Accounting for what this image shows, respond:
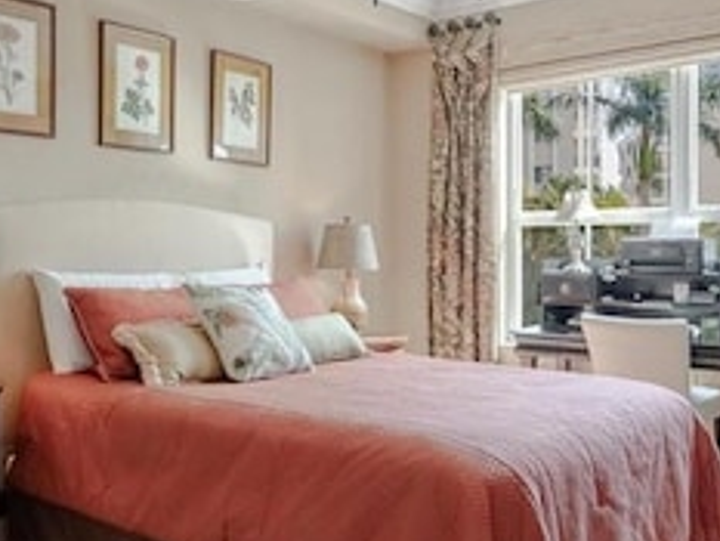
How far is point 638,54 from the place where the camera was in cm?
455

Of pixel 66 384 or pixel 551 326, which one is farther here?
pixel 551 326

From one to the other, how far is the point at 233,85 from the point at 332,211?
1.03m

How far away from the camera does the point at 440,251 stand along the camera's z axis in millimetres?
5193

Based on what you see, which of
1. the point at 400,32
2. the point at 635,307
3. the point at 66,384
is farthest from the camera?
the point at 400,32

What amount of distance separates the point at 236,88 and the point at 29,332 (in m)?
1.69

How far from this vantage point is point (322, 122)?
4.96 metres

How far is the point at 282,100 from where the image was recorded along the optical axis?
15.4 ft

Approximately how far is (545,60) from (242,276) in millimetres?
2082

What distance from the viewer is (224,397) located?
270cm

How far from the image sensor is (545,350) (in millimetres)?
4371

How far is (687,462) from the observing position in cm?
289

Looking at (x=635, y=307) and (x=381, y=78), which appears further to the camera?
(x=381, y=78)

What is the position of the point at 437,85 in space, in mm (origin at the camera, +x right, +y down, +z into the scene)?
(431, -1093, 5187)

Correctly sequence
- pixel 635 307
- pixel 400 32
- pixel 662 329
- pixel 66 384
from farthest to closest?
pixel 400 32, pixel 635 307, pixel 662 329, pixel 66 384

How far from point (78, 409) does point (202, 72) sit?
1.97 metres

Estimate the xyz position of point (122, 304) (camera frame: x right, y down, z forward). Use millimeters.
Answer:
(-906, 126, 3235)

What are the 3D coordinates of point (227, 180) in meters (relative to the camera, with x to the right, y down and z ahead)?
(-0.69, -0.46, 4.37)

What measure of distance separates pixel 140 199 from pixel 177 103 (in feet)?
1.69

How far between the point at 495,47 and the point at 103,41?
2273 mm

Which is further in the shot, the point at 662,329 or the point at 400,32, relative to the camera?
the point at 400,32

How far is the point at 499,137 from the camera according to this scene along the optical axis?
5.04 m

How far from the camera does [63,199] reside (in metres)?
3.59
